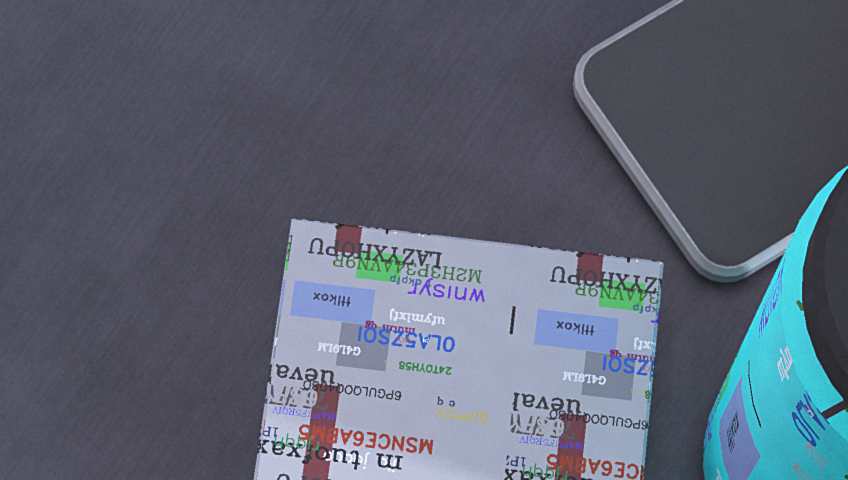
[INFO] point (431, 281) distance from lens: 57 centimeters
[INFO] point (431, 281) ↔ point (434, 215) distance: 4 centimeters
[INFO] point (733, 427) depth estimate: 53 centimeters
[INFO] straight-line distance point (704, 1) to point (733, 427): 13 centimeters
